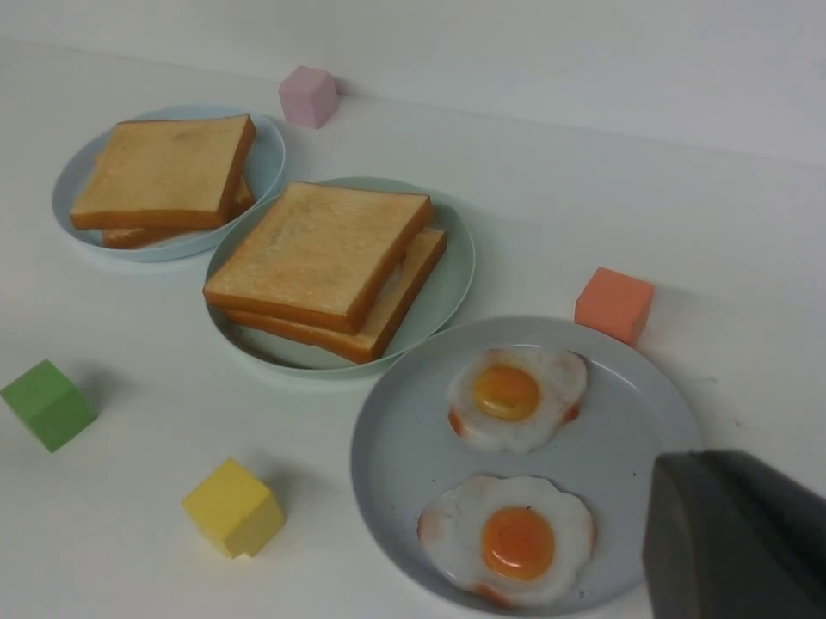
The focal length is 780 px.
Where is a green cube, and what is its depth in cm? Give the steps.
Position in the image: (46, 401)
Edge pixels: (24, 374), (74, 435)
Size in pixels = √((74 - 24)² + (435 - 374)²) = 79 px
True size ≈ 4.7 cm
Depth = focal length × true size / size in pixels = 780 × 4.7 / 79 = 46.4 cm
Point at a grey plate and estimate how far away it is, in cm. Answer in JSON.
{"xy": [413, 461], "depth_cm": 44.2}
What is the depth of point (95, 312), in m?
0.56
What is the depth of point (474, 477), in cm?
42.4
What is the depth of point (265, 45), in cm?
71.0
